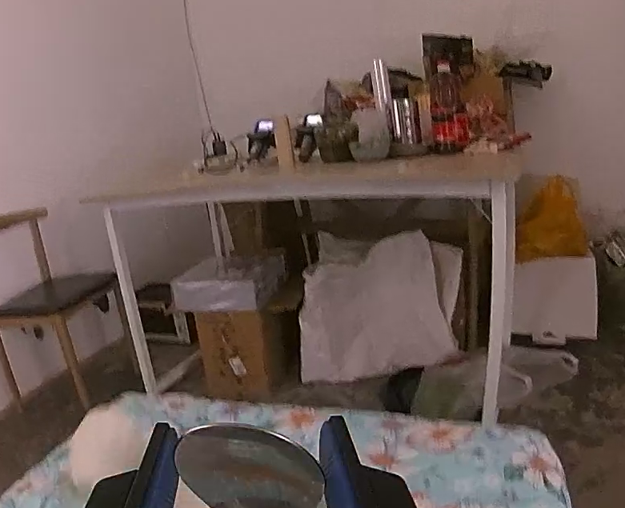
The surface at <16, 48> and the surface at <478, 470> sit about 6.8ft from each other.
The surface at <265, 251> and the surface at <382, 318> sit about 1.6ft from each other.
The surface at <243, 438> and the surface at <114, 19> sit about 8.1ft from each other.
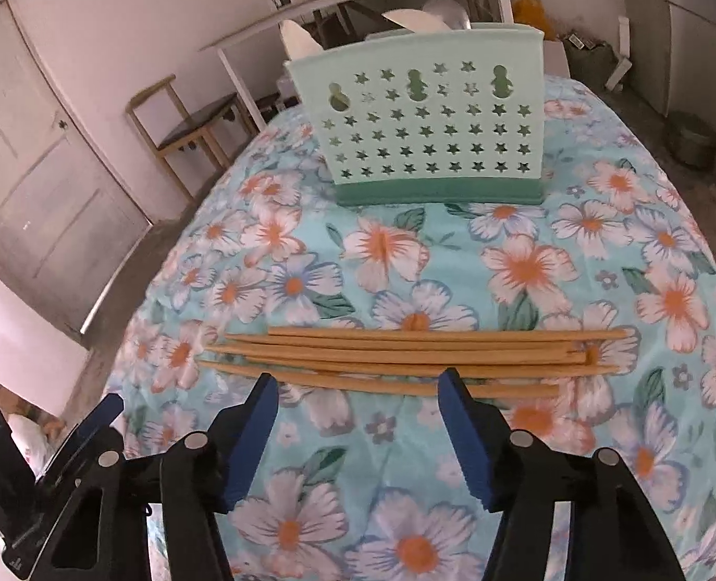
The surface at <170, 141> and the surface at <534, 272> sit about 5.1ft from each other.
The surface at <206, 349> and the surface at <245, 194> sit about 0.6ft from each other.
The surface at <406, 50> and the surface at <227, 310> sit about 0.8ft from each other.
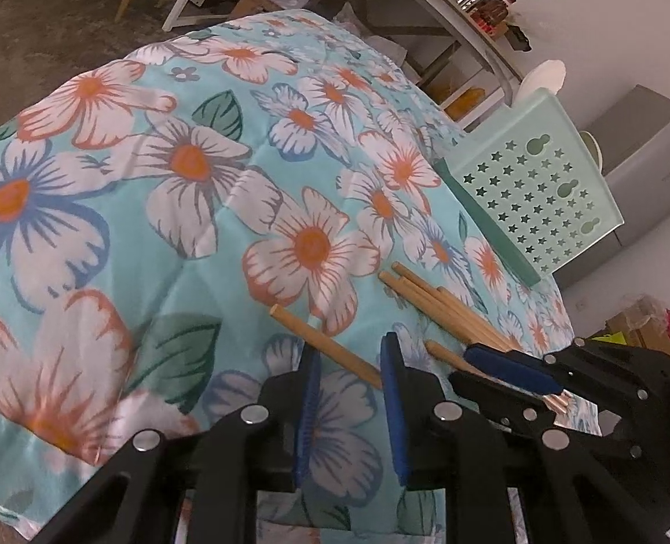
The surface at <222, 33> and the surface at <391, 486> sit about 0.9ft from each other.
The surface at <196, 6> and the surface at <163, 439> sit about 6.2ft from each other.
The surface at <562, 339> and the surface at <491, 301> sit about 0.6ft from each other.
